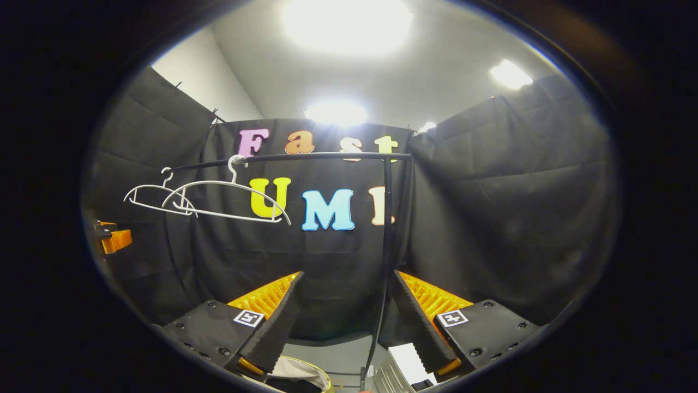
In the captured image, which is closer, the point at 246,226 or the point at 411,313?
the point at 411,313

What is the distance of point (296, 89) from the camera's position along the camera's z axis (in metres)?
2.15

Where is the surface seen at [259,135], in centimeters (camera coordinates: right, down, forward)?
(-75.7, -62.1, 122.4)

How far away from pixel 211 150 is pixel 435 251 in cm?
179.3

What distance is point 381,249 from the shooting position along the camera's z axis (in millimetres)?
1131

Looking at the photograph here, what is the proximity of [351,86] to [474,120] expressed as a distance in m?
2.16

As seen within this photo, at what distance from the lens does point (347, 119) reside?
150.3 centimetres

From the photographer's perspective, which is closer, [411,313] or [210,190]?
[411,313]

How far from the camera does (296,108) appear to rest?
266.9 cm

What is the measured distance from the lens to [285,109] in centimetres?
267.5

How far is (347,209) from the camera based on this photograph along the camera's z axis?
1179 mm

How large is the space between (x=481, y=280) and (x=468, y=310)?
854 mm

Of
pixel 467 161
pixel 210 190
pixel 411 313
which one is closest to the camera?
pixel 411 313

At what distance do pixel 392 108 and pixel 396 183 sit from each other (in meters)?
2.26

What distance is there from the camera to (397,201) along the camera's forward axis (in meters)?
1.25

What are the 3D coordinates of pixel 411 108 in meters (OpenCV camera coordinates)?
(1.104, -1.903, 2.606)

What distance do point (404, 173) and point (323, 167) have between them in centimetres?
63.8

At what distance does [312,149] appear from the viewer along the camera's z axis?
130.1 centimetres

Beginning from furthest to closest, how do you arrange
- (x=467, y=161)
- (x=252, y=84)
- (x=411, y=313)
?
1. (x=252, y=84)
2. (x=467, y=161)
3. (x=411, y=313)

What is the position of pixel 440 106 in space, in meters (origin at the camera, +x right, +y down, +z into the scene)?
(1.626, -1.936, 2.411)

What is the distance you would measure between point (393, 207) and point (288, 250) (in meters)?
0.80

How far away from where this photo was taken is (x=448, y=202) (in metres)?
0.93

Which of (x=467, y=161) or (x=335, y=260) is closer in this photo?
(x=467, y=161)
